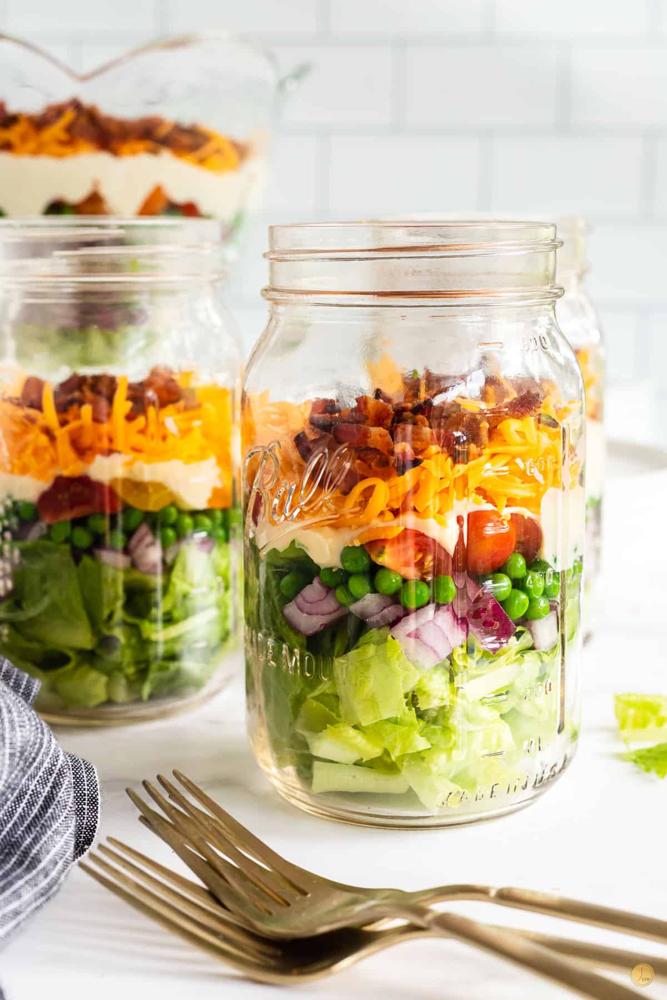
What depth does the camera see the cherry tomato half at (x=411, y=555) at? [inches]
19.0 inches
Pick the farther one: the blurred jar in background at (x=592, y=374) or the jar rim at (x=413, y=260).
the blurred jar in background
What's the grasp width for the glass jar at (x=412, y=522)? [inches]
3.9 inches
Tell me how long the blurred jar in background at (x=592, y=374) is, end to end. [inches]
6.4 inches
